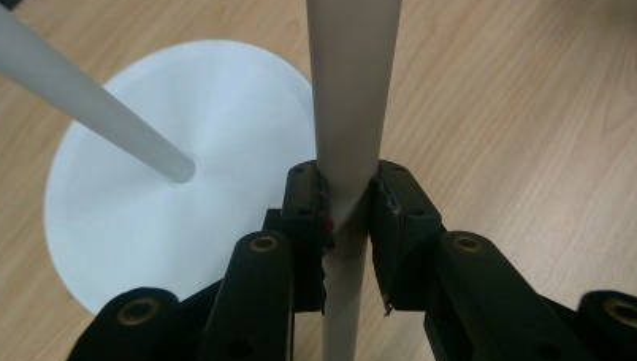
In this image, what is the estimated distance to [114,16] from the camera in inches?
11.91

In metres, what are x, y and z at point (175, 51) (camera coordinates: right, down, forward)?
(-0.112, -0.100, 0.265)

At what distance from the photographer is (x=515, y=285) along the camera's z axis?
61mm

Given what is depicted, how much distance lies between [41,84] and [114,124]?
36mm

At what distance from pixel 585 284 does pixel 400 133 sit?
5.30 inches

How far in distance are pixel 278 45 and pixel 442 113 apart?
13.5cm

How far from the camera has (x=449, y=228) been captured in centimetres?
20.9

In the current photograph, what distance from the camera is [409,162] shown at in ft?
0.74

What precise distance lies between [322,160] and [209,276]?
15.4 cm

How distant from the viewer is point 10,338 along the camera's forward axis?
0.23 m

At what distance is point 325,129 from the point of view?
81 millimetres

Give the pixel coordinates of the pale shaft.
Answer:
[355, 84]

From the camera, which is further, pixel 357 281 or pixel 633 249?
pixel 633 249

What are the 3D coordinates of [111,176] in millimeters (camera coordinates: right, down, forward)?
(-148, -3, 242)

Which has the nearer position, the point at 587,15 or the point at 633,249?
the point at 633,249

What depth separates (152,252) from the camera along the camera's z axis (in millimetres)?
221

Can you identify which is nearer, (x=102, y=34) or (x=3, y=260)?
(x=3, y=260)

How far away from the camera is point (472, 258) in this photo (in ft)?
0.22
